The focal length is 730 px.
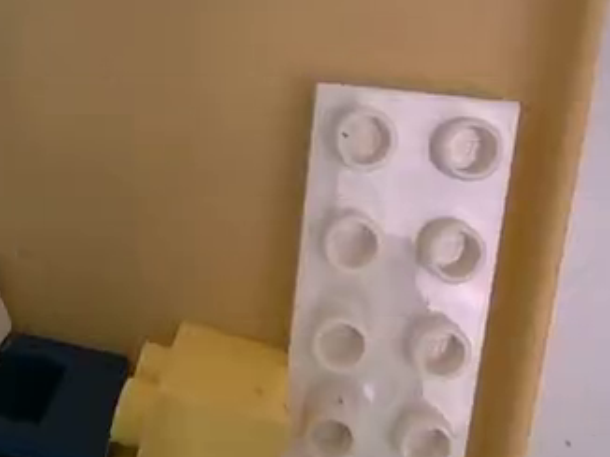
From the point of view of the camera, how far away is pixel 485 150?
0.388 feet

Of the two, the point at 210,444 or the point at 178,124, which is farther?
the point at 178,124

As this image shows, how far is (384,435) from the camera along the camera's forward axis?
12.5 centimetres

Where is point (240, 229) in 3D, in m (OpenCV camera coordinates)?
(-0.011, 0.000, 0.125)

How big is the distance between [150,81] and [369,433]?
0.229 feet

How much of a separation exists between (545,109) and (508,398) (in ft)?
0.16

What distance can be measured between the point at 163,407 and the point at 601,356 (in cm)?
8.3

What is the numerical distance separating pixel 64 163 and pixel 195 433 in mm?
51

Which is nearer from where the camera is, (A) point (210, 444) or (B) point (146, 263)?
(A) point (210, 444)

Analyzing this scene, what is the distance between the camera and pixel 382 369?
0.12 m

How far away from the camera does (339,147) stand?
0.12 metres

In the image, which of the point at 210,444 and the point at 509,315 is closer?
the point at 210,444

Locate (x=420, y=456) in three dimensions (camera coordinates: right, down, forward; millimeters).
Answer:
(20, 39, 125)

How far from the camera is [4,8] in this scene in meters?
0.12

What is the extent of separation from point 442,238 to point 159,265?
0.157 feet

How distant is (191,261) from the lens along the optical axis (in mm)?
125

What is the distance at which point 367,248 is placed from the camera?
120 mm

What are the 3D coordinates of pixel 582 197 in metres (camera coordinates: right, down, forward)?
(0.049, -0.005, 0.131)

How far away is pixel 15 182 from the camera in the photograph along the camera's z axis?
0.399 feet

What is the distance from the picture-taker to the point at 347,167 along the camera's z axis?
118 millimetres

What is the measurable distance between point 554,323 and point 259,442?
0.06 metres
